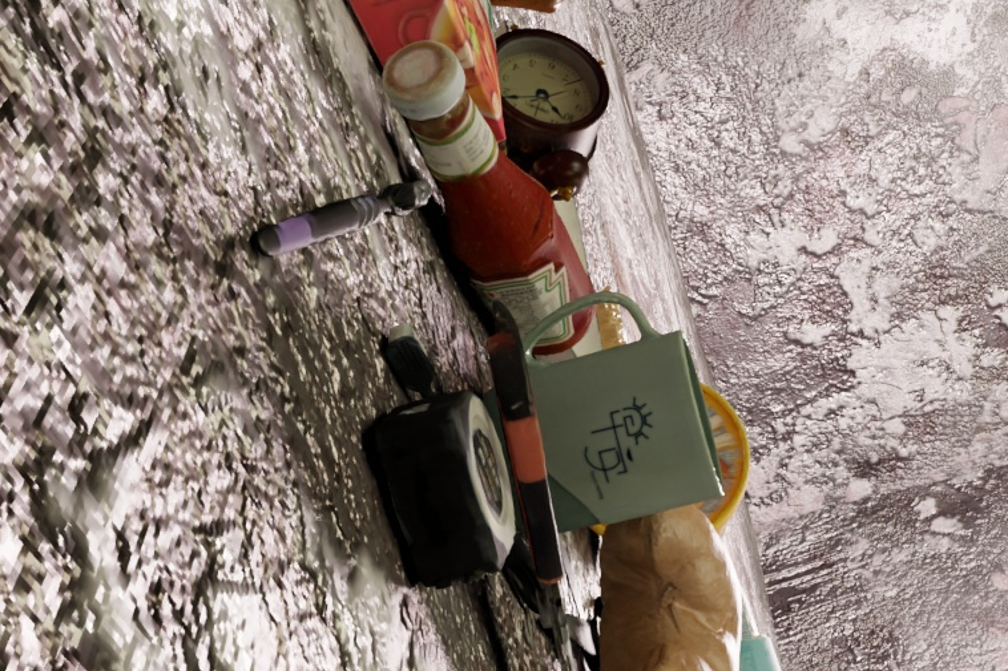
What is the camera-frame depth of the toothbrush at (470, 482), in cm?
53.3
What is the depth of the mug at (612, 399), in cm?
59.9
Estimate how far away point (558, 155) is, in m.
0.797
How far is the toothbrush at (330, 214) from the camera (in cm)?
45.6
